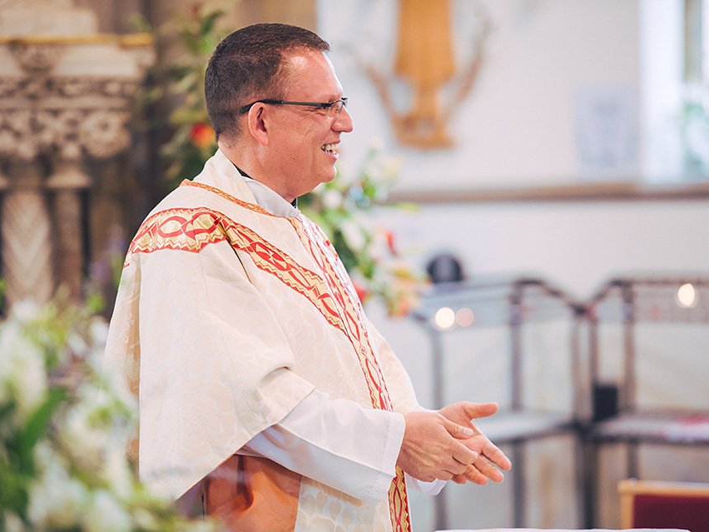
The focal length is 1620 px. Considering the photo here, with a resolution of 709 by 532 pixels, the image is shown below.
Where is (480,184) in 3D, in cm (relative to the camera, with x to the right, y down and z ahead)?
(78, -50, 998)

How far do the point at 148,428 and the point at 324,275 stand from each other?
27.8 inches

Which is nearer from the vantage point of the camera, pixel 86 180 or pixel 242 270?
pixel 242 270

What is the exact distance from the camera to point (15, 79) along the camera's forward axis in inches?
226

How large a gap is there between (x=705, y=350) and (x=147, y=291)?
6513 mm

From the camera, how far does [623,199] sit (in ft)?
30.7

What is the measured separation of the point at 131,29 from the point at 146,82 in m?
0.24

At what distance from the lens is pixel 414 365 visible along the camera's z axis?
33.2 ft

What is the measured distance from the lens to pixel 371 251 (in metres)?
5.84

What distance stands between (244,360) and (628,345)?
6563 millimetres

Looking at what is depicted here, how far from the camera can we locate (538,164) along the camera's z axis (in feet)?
31.9

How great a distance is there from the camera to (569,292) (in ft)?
31.3

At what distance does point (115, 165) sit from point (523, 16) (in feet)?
12.7

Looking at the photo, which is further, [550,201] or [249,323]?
[550,201]

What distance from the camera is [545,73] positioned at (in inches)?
381

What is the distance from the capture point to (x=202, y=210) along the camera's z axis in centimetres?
310

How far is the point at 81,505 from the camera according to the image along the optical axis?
1.28 metres

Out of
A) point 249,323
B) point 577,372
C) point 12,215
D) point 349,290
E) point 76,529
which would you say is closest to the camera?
point 76,529

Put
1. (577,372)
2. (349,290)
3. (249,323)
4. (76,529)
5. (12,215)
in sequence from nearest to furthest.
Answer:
(76,529) < (249,323) < (349,290) < (12,215) < (577,372)

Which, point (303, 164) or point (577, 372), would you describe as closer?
point (303, 164)

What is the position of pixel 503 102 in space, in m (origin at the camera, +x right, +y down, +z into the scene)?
(0.91, -1.00, 9.91)

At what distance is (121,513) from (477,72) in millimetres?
8826

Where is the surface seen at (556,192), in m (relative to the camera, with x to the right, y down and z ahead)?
(1.20, -0.44, 9.64)
